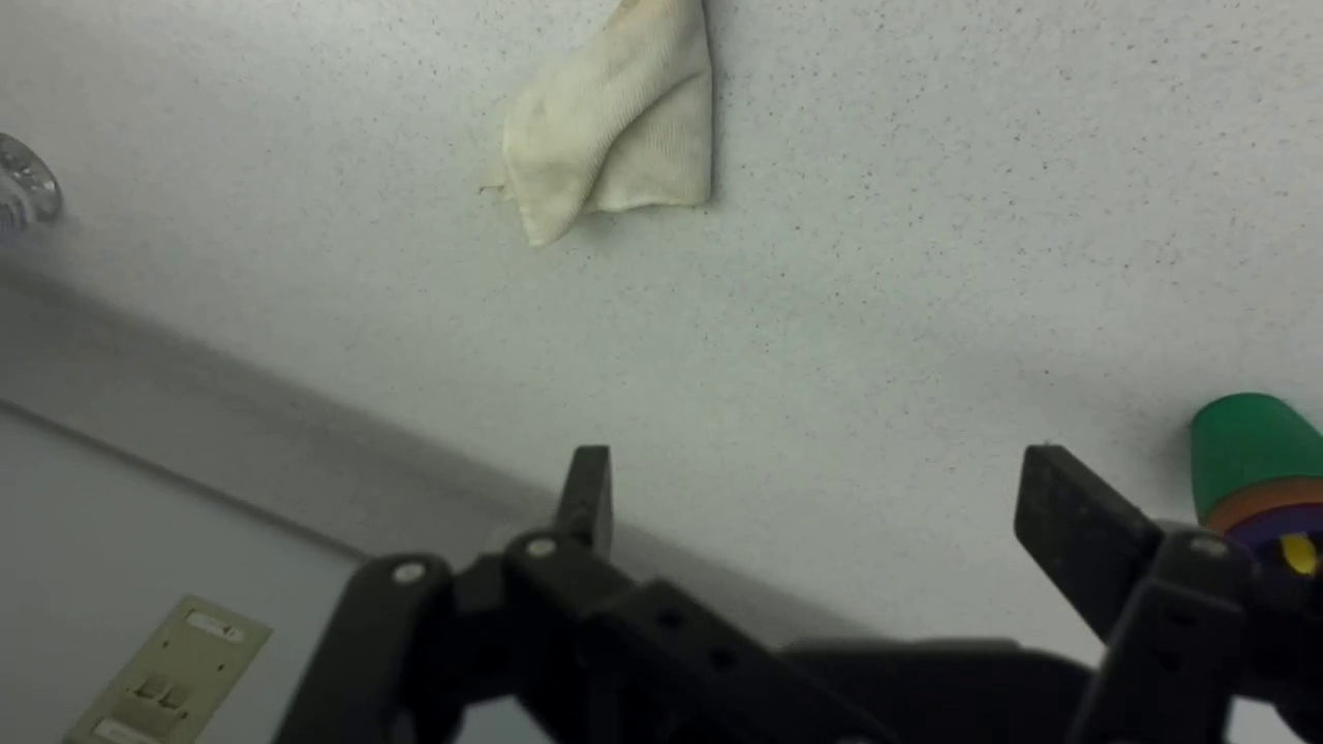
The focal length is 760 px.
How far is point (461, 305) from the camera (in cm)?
58.5
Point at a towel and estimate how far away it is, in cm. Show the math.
Pixel: (608, 120)
Edges: (504, 122), (711, 122)
Size in the image = 711 - 504 = 207 px
Real size: about 12.2 cm
Distance = focal length * real size / size in the image = 760 * 12.2 / 207 = 44.8 cm
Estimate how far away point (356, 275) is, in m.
0.590
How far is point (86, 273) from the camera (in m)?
0.675
